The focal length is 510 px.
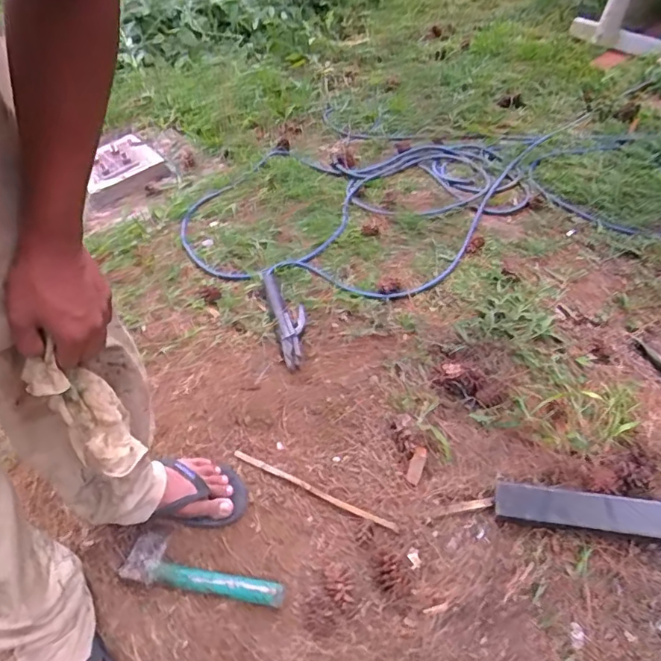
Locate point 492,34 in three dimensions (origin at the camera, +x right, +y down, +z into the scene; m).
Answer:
(0.643, -1.172, 2.028)

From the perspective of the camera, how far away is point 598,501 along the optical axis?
82.4 cm

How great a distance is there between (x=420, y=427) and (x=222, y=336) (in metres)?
0.474

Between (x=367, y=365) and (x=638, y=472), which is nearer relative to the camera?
(x=638, y=472)

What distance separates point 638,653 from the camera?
718 mm

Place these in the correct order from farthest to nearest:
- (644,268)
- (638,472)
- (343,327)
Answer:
(644,268)
(343,327)
(638,472)

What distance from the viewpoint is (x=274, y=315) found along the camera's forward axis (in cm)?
113.1

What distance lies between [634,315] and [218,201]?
1.117m

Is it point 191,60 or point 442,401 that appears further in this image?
point 191,60

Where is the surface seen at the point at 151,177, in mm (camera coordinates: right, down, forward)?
(-558, -479, 1599)

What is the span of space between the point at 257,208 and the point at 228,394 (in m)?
0.647

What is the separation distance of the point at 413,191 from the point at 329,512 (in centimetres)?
92.1

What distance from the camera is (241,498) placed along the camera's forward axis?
87.7cm

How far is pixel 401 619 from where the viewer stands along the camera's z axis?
2.479 ft

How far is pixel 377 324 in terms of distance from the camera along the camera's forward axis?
1.122 meters

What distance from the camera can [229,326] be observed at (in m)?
1.143

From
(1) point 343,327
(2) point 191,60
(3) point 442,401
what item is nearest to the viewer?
(3) point 442,401

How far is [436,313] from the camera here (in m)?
1.129

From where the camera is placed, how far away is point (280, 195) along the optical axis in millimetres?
1448

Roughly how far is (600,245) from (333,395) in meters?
0.768

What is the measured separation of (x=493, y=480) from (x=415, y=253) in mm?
599

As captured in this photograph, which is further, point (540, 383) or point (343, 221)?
point (343, 221)

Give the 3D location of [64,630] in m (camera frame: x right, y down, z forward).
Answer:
(-0.366, 0.413, 0.705)
